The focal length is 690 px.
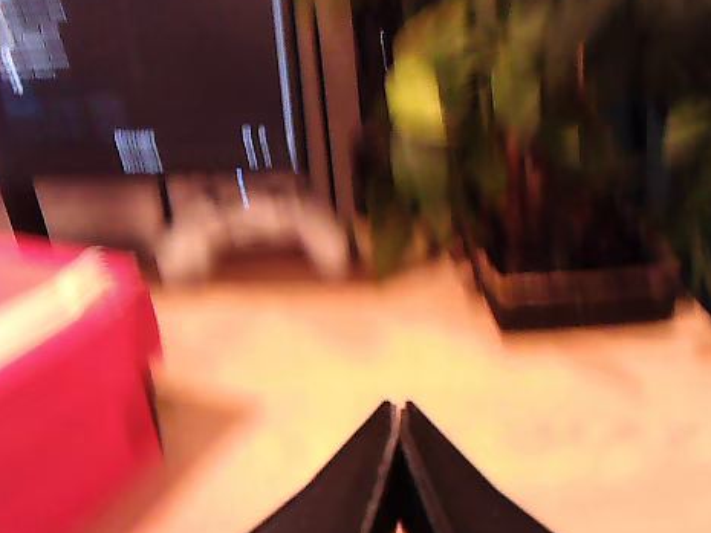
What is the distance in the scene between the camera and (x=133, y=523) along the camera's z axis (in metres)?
0.339

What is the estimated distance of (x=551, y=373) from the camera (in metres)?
0.422

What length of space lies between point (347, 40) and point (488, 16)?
165 millimetres

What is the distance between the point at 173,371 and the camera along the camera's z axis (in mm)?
462

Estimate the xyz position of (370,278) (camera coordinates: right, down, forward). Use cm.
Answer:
(1.3, 1.0, 56.7)

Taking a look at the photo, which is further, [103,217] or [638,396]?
[103,217]

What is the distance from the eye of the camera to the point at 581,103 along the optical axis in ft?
1.368

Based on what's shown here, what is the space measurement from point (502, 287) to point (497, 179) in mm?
71

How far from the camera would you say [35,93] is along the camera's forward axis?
463 millimetres

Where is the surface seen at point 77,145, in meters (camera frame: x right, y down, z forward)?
(-0.183, -0.080, 0.471)

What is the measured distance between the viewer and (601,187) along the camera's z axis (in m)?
0.492

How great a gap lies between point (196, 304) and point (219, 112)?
0.549 feet

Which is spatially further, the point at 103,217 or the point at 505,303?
the point at 103,217

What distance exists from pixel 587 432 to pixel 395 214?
0.221m

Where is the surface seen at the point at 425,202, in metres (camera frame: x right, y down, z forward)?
(0.045, -0.041, 0.444)

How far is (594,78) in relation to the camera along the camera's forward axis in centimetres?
40.5

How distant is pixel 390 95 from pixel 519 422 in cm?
21.1

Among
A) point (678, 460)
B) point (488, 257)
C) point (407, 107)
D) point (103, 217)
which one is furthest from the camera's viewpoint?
point (103, 217)

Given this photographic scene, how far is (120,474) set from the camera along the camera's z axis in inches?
13.87

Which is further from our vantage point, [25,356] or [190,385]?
[190,385]

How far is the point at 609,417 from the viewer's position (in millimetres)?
378

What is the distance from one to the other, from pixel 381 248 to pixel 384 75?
0.429 feet

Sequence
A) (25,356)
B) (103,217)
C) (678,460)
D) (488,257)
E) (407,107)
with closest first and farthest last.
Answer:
(25,356) < (678,460) < (407,107) < (488,257) < (103,217)
